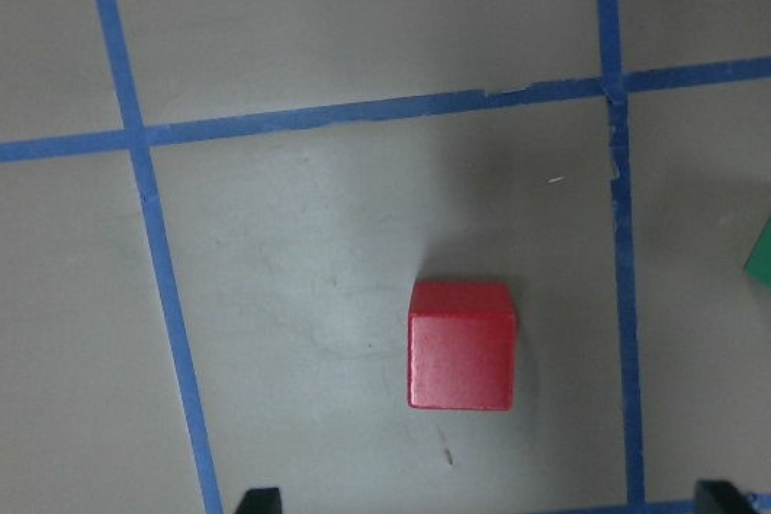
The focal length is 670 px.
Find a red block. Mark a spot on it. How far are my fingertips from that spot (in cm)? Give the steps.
Where the fingertips would meet: at (483, 499), depth ≈ 16.0 cm
Red block: at (461, 321), depth ≈ 30.4 cm
Forward = object depth - fingertip depth = 30.4 - 16.0 = 14.4 cm
Right of the fingertips ≈ 0.1 cm
Down from the fingertips ≈ -2.9 cm
Straight-line distance = √(forward² + right² + down²) = √(14.4² + 0.1² + (-2.9)²) = 14.7 cm
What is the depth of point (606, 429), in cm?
37.0
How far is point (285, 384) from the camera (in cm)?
36.8
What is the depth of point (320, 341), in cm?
36.1
